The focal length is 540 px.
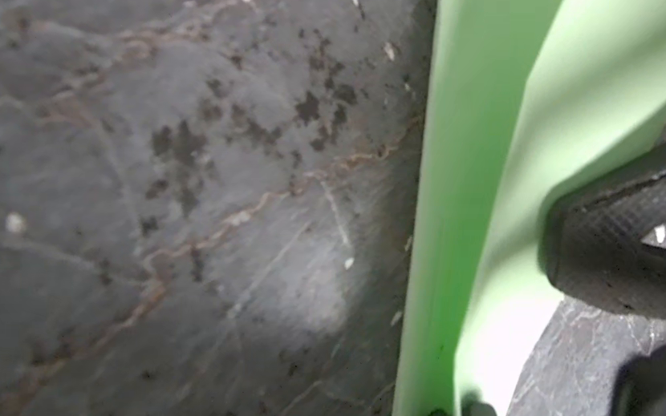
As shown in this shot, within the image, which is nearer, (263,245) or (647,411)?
(647,411)

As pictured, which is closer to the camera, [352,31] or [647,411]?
[647,411]

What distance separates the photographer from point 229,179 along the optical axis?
79 millimetres

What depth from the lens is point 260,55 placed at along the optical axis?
0.077m

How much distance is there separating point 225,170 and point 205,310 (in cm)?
1.8

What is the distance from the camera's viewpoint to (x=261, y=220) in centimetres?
8.1

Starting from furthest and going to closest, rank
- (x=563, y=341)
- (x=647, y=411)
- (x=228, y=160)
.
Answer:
(x=563, y=341), (x=228, y=160), (x=647, y=411)

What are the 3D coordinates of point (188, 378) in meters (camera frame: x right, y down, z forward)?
(-0.018, 0.021, 0.082)

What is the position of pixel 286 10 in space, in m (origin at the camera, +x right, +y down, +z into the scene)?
(-0.006, -0.026, 0.077)

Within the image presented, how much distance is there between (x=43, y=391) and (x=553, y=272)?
0.070m

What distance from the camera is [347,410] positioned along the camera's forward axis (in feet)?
0.303

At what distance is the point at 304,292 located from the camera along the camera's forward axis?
86 mm

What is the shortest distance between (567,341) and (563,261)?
0.037 meters

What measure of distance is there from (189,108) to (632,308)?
0.076 m

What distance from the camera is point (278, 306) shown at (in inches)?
3.34

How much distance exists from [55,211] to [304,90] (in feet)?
0.107

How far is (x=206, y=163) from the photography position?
0.253 feet

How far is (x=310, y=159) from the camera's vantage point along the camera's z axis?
82mm

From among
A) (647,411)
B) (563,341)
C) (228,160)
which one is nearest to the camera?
(647,411)

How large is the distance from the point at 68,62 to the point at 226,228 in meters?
0.026

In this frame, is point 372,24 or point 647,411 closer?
point 647,411

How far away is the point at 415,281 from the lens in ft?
0.304

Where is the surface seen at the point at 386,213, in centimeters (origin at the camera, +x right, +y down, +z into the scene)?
(0.9, 0.0, 8.9)
